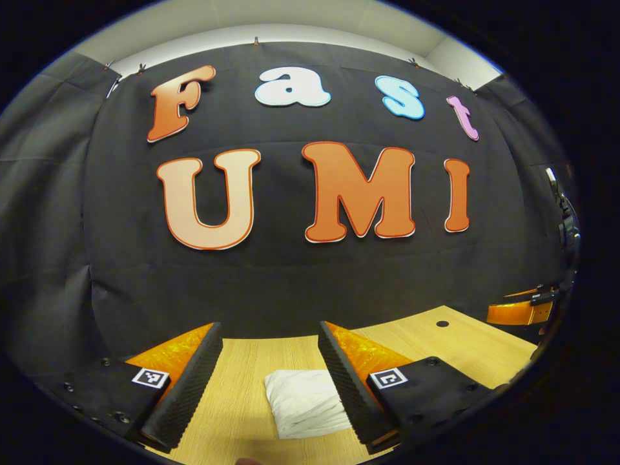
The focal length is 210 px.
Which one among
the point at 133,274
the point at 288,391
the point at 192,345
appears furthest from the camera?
the point at 133,274

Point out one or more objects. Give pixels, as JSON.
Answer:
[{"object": "trousers", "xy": [305, 402]}, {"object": "light wooden table", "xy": [458, 342]}]

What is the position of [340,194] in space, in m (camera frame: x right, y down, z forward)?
(0.087, -0.120, 0.570)

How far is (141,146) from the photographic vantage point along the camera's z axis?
18.18 inches

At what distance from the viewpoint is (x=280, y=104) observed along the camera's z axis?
512 millimetres

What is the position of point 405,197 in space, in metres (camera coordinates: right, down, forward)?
(0.309, -0.123, 0.606)

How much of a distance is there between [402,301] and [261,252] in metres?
0.559

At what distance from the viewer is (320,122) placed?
0.540 m

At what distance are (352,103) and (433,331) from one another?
2.891 feet

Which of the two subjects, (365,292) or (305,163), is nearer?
(305,163)

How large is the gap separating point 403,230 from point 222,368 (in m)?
0.687

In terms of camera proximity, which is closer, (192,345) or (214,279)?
(192,345)

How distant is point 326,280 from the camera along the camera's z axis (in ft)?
2.074

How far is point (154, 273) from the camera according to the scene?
20.18 inches

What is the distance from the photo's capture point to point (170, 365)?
6.7 cm

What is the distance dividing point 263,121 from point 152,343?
970 mm

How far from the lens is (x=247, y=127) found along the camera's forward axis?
51.0 cm

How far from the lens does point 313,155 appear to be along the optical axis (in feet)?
1.779
